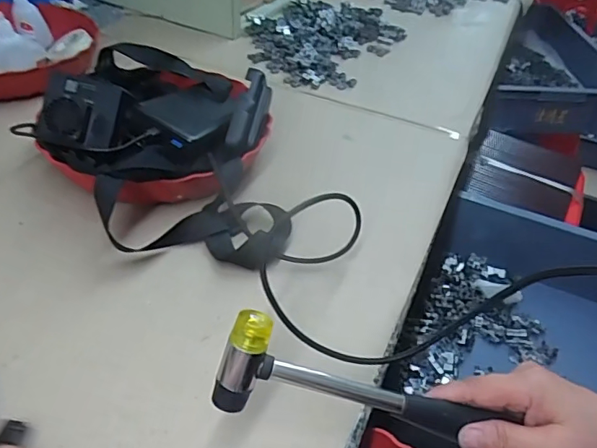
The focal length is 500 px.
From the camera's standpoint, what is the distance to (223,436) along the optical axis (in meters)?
0.348

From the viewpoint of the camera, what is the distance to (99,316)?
0.425 m

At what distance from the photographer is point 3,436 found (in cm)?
32.6

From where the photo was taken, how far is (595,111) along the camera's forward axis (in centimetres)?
116.2

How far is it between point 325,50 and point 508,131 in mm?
612

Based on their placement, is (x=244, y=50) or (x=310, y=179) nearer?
(x=310, y=179)

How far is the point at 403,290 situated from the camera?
2.335 feet

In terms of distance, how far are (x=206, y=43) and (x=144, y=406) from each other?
2.194ft

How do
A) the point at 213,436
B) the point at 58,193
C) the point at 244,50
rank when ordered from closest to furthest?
the point at 213,436
the point at 58,193
the point at 244,50

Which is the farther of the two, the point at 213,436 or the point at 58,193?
the point at 58,193

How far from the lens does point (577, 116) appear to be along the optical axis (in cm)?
119.9

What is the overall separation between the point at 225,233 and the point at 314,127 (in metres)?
0.232

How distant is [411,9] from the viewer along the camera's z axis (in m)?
1.067

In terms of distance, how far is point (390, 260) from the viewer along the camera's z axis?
2.305 feet

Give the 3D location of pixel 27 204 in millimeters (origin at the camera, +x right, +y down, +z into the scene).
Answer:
(-274, -20, 524)

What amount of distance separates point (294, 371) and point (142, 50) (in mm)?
470

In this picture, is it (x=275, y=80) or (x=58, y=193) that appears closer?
(x=58, y=193)

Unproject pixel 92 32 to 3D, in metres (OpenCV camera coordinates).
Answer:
(-0.307, -0.287, 0.773)

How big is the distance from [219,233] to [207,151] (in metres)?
0.098

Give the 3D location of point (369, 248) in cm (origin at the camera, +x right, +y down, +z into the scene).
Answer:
(9.9, 3.4, 69.7)

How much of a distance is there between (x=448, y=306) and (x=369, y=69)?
40.1cm

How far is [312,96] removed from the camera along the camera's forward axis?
71.9 cm

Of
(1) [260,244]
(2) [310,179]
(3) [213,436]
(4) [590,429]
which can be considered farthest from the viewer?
(2) [310,179]
